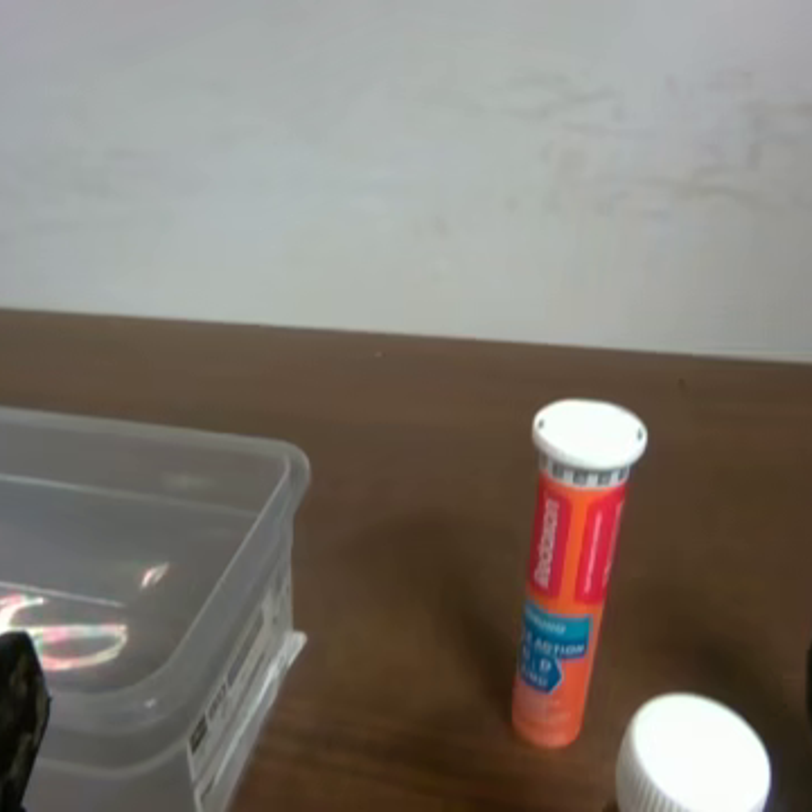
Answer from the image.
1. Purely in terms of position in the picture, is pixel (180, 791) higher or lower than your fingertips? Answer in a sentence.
In the picture, pixel (180, 791) appears lower than the fingertips.
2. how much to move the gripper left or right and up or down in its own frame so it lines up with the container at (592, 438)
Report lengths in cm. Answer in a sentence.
Aligning the claw with the container at (592, 438) in the gripper frame takes 5.8 cm to the right and 2.9 cm down.
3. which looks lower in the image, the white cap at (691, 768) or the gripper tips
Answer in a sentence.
The white cap at (691, 768) is lower in the image.
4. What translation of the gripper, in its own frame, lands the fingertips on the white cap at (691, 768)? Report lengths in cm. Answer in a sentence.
The hand-frame displacement from the fingertips to the white cap at (691, 768) is 6.0 cm to the right, 5.8 cm down and 3.3 cm forward.
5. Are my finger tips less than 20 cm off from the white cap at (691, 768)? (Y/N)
Y.
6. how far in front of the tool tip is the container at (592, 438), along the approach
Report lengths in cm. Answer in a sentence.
The forward distance from the fingertips along the gripper's axis to the container at (592, 438) is 12.4 cm.
